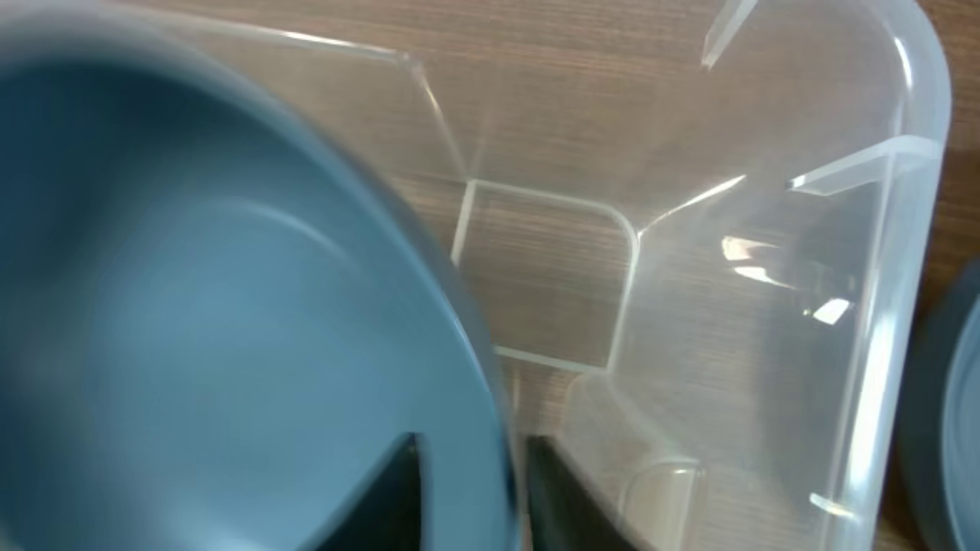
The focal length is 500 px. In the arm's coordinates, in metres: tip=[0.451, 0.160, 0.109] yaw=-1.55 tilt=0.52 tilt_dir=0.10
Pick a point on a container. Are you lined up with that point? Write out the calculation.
Container: pixel (662, 158)
Where the gripper would land: (499, 382)
Offset right in the image ≈ 0.070 m
Offset up in the image ≈ 0.098 m
Image right, in the arm's axes = (cos(yaw), sin(yaw)) = (cos(-1.55), sin(-1.55)) = (0.021, -1.000)
Image up, in the arm's axes = (-sin(yaw), cos(yaw)) = (1.000, 0.021)
Move = offset right × image right + offset up × image up = 0.070 × (0.021, -1.000) + 0.098 × (1.000, 0.021) = (0.099, -0.068) m
Target = tip + move = (0.451, 0.160) + (0.099, -0.068) = (0.550, 0.092) m
Distance to move = √(0.099² + (-0.068)²) = 0.120 m
Lined up (within 0.02 m)? 0.120 ≥ 0.02, so no
